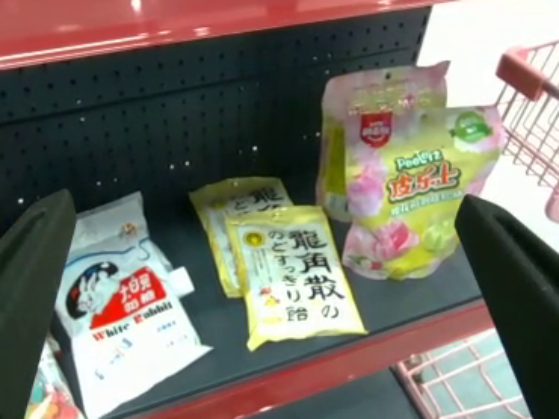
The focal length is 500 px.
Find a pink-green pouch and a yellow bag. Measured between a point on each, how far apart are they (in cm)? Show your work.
Pink-green pouch: at (401, 179), depth ≈ 52.9 cm
Yellow bag: at (301, 279), depth ≈ 57.3 cm
Difference in the image plane ≈ 14.9 cm
Depth difference = 57.3 - 52.9 = 4.4 cm
Straight-line distance = √(difference in the image plane² + depth difference²) = √(14.9² + 4.4²) = 15.5 cm
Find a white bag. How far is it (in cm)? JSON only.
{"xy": [120, 322], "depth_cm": 51.8}
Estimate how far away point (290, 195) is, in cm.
69.5
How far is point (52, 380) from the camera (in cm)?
48.8
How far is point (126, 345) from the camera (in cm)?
50.8
